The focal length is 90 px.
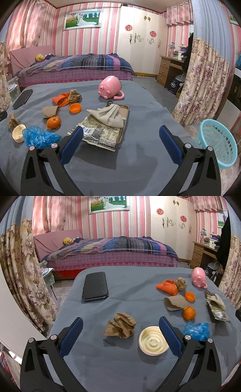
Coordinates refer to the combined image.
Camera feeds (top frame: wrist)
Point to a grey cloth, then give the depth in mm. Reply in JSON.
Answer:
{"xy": [111, 116], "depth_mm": 208}

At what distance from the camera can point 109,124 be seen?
0.628 feet

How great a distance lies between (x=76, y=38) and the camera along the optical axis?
2.332 meters

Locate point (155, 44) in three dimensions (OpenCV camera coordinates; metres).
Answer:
(1.043, -1.636, 2.309)

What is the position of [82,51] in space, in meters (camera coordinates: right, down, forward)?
(-1.272, -1.578, 2.613)

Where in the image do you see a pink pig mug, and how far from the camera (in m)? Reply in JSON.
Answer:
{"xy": [110, 89], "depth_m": 0.325}

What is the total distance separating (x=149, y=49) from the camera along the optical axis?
2365mm

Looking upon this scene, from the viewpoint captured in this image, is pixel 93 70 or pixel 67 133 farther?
pixel 93 70

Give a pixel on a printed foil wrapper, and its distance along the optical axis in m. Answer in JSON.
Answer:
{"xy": [99, 133], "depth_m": 0.171}

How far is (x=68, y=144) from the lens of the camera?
6.8 cm

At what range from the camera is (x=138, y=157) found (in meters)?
0.157

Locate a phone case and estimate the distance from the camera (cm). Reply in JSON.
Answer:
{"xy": [126, 116], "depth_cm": 25.8}

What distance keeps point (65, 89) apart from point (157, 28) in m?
3.030

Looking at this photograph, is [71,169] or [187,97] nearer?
[71,169]

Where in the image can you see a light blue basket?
(218,140)

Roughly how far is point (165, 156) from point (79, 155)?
0.180 metres

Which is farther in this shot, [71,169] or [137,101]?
[137,101]

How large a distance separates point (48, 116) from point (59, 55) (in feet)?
11.060

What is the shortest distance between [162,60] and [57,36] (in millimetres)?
3435

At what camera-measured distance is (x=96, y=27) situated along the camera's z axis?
89.54 inches

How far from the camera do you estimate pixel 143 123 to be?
9.62 inches

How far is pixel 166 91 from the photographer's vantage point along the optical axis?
1.853 meters
